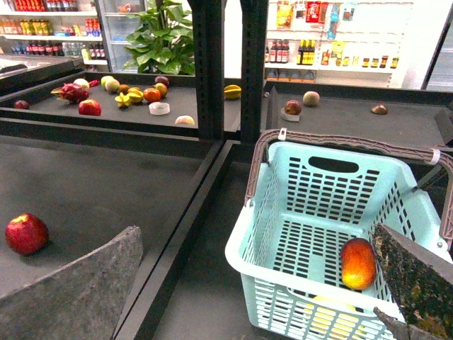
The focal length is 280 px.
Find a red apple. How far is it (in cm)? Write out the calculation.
Position in the image: (27, 234)
Edge pixels: (16, 216), (36, 251)
Size in the image = √((36 - 16)² + (251 - 216)²) = 40 px
Physical size ≈ 8.9 cm
Distance = focal length · physical size / size in the image = 280 · 8.9 / 40 = 62.3 cm
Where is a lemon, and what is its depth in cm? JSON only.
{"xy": [330, 312], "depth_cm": 36.1}
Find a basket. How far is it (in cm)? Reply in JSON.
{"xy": [297, 178], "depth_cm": 67.2}
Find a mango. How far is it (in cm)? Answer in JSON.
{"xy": [359, 263], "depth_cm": 53.3}
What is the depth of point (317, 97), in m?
1.527
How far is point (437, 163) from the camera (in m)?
0.410
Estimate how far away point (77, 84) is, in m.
1.531
